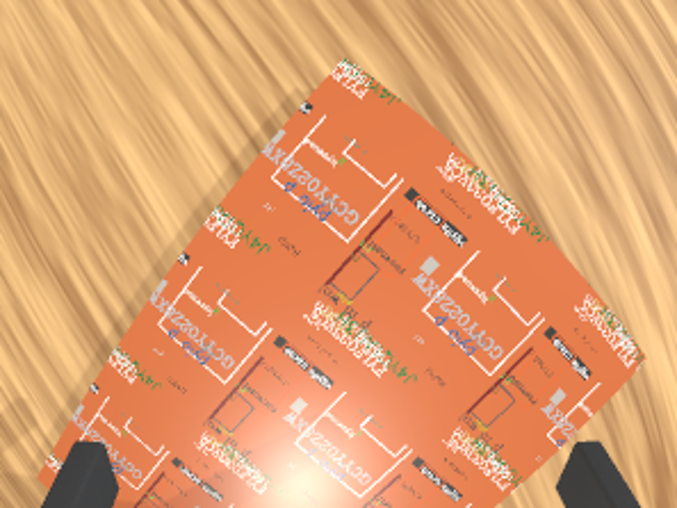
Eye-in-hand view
A straight line from pixel (147, 206) to the book located at (340, 372) would be 103 millimetres long.
The segment joining pixel (559, 454) and pixel (379, 89) has a length of 161 millimetres.
The depth of the book located at (340, 372) is 164 millimetres.
In camera coordinates, pixel (101, 297) has a depth of 191 millimetres.
The z-distance from the camera to pixel (374, 160) is 160 millimetres.
The camera's distance to pixel (233, 203) comes out to 164 millimetres.
